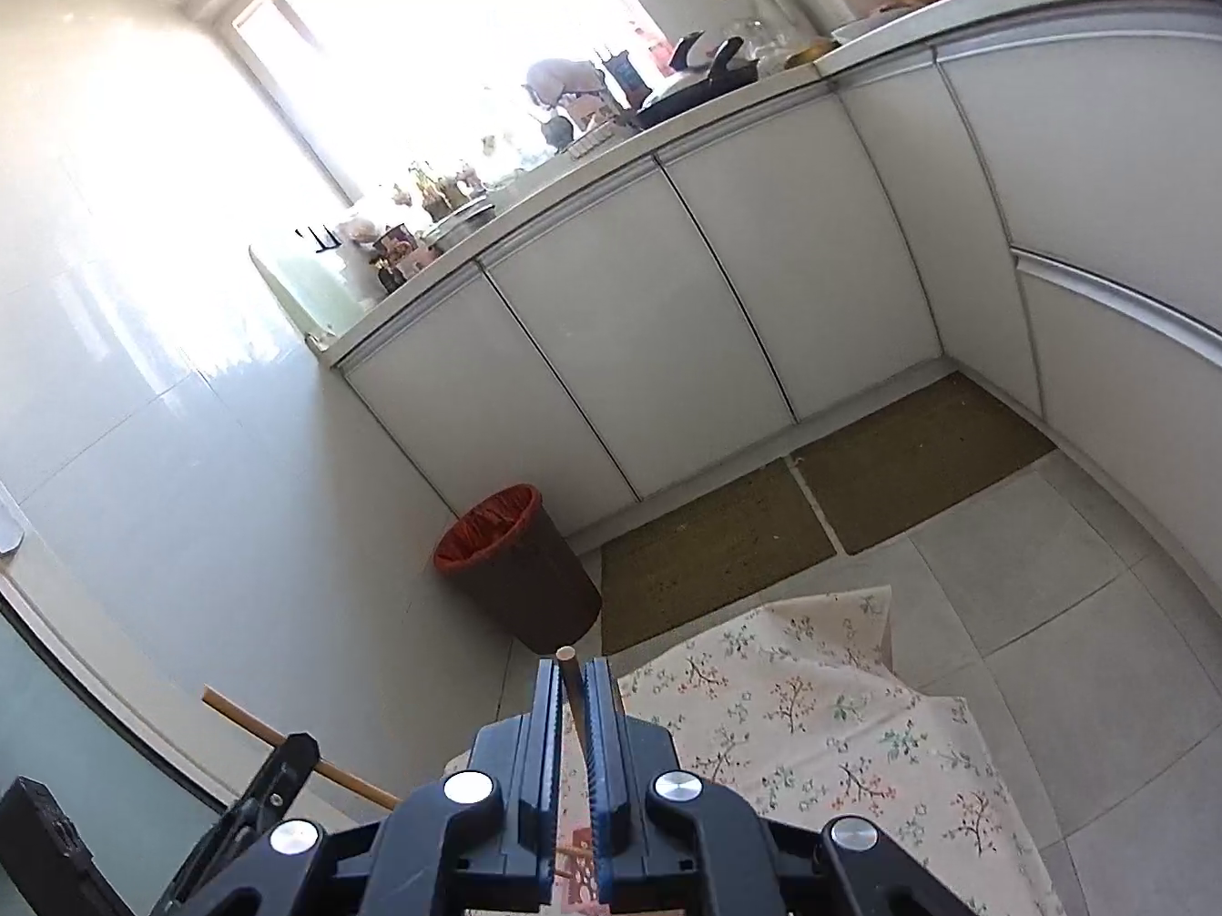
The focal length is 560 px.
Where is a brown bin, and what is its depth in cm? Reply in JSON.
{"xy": [504, 553], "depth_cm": 104.4}
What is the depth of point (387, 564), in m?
1.044
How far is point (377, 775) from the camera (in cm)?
79.0
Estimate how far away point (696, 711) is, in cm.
53.7
